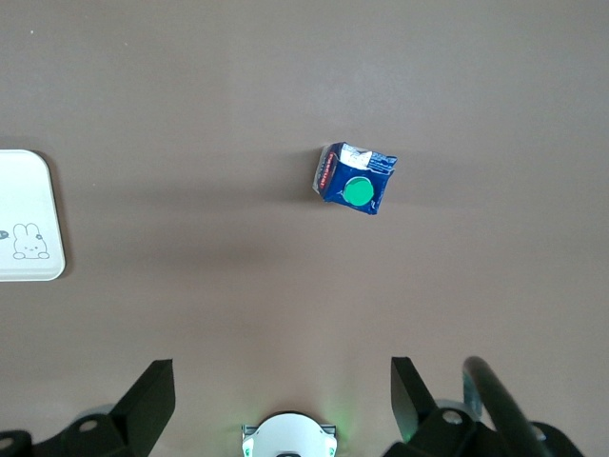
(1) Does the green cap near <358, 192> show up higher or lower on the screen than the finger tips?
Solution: higher
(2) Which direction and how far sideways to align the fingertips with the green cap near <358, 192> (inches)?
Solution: 2.8 right
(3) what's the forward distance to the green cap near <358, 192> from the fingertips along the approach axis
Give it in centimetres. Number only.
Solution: 25.9
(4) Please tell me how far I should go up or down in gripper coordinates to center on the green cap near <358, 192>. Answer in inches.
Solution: 2.8 up
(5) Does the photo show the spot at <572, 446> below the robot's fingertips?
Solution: yes
